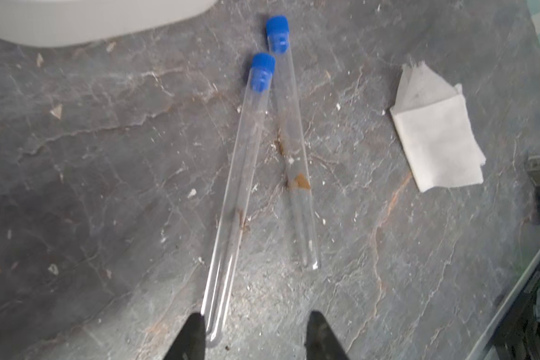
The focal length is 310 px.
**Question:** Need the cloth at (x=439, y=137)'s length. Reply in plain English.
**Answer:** That's around 10.3 cm.

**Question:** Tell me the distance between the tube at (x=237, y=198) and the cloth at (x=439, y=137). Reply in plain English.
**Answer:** 19.0 cm or so.

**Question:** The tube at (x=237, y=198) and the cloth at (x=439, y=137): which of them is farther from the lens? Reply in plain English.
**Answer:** Farther: the cloth

